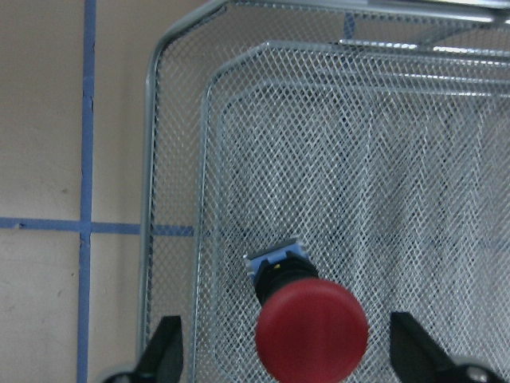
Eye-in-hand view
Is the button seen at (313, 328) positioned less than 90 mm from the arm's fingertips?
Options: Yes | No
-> Yes
